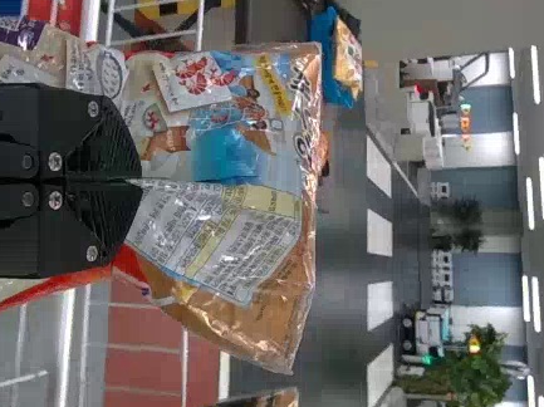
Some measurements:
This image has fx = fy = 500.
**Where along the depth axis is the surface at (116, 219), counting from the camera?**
around 16.1 centimetres

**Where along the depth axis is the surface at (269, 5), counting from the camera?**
around 119.4 centimetres

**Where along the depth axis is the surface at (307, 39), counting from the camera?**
around 142.3 centimetres

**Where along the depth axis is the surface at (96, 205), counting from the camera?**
around 15.2 centimetres

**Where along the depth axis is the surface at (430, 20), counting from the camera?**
around 189.2 centimetres

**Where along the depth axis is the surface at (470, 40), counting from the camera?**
around 198.3 centimetres

